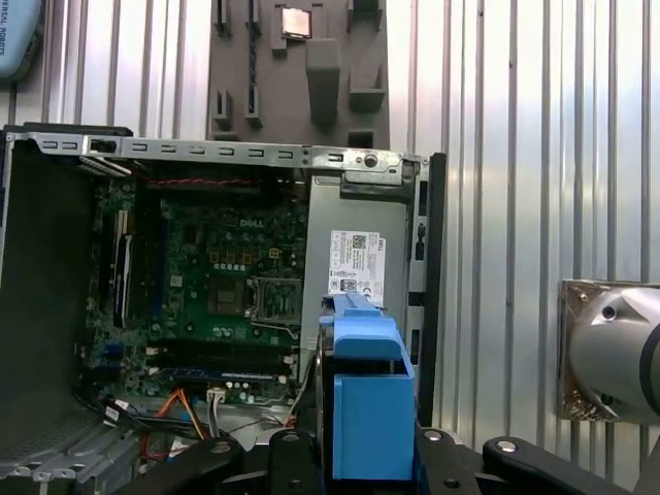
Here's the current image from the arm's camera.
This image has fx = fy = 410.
The distance between the lens and the surface at <205, 166> is 31.6 cm.
The estimated depth of the surface at <595, 343> from the camera is 43.0 cm.
The z-distance from the camera to the surface at <378, 114> is 47.7 cm.
In camera coordinates, the surface at <557, 236> has a depth of 47.9 cm.
The range from the camera to the surface at <456, 348> is 47.5 cm.
